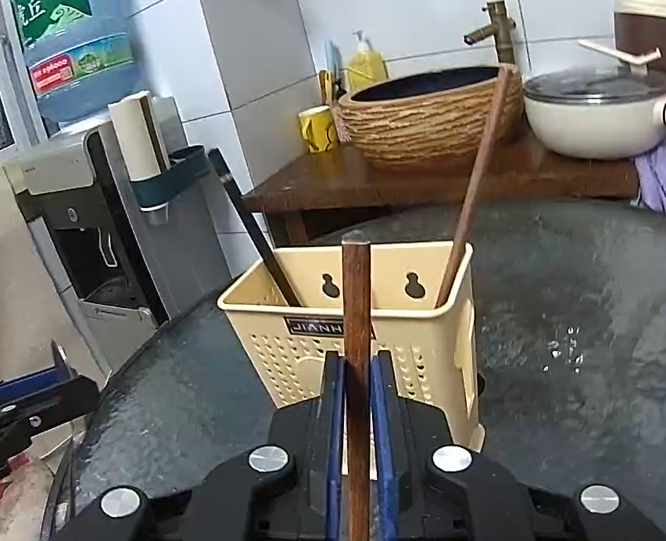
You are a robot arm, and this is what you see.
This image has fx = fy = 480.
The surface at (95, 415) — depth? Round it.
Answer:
19 inches
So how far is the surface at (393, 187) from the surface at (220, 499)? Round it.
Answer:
33 inches
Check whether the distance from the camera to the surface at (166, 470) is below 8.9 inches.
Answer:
No
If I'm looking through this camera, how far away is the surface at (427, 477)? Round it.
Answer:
3 inches
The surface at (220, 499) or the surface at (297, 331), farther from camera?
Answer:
The surface at (297, 331)
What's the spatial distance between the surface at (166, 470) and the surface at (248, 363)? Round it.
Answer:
6 inches
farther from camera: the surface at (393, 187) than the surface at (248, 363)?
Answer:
Yes
